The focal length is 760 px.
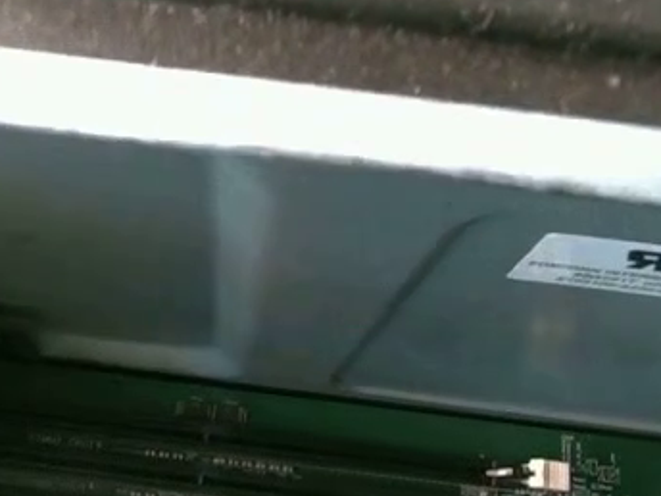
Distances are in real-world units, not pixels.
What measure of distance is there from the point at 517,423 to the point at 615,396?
1.36 inches

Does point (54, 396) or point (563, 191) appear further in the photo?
point (54, 396)

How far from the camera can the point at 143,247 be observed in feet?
0.37

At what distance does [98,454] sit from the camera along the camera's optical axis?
17.8cm

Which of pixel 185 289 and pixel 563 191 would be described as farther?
pixel 185 289

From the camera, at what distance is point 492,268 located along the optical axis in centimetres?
10.0

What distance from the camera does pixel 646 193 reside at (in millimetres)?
51

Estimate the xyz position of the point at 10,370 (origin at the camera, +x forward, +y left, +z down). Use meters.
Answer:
(0.183, 0.081, 0.031)

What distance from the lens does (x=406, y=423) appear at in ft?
0.63

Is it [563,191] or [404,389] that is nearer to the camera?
[563,191]

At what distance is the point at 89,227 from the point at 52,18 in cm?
6.3

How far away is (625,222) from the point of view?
0.08 m

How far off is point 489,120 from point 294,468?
147 mm

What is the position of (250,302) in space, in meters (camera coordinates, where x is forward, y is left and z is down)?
(0.127, 0.014, 0.009)

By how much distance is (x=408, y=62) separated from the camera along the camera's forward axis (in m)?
0.05

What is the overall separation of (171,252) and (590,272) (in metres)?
0.06

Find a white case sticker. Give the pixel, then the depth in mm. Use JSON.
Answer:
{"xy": [660, 270], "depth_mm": 95}

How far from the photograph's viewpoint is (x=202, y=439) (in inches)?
7.20
